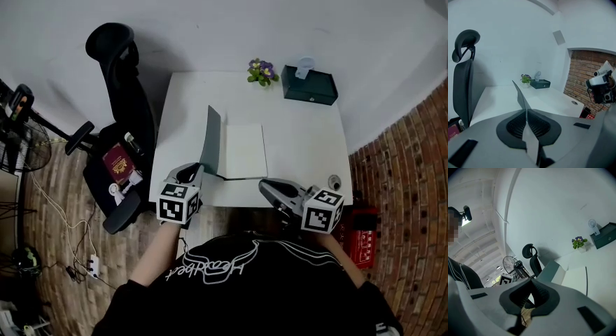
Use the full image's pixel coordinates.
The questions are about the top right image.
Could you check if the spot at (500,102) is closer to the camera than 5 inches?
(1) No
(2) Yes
1
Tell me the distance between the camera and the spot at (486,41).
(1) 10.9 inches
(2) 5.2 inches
1
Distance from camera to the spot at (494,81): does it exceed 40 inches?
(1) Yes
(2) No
2
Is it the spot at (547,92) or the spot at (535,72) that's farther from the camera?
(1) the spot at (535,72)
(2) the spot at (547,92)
1
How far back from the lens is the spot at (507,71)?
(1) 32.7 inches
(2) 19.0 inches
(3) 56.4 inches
2
